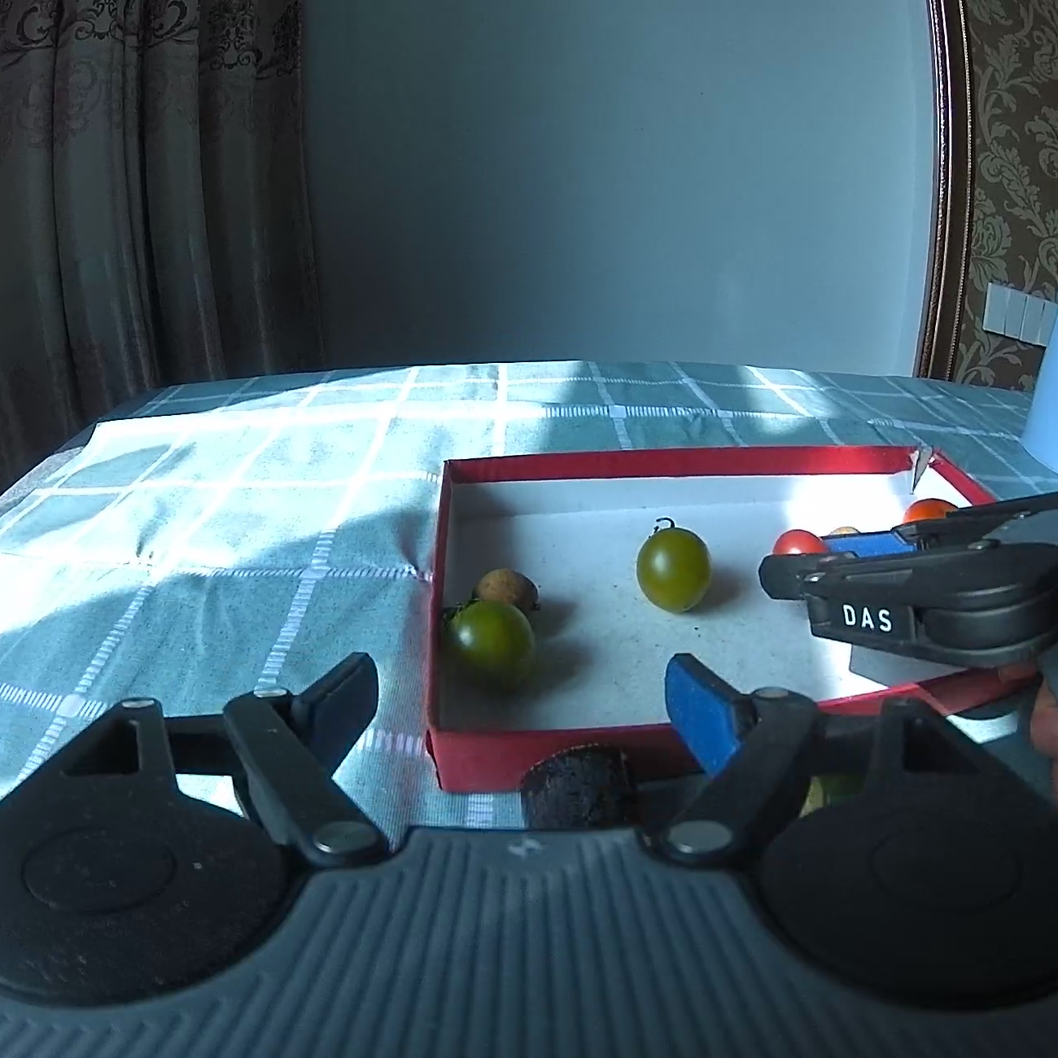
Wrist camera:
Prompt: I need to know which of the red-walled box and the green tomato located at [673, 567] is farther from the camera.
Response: The red-walled box.

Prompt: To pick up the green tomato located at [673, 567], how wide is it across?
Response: Around 3.4 centimeters.

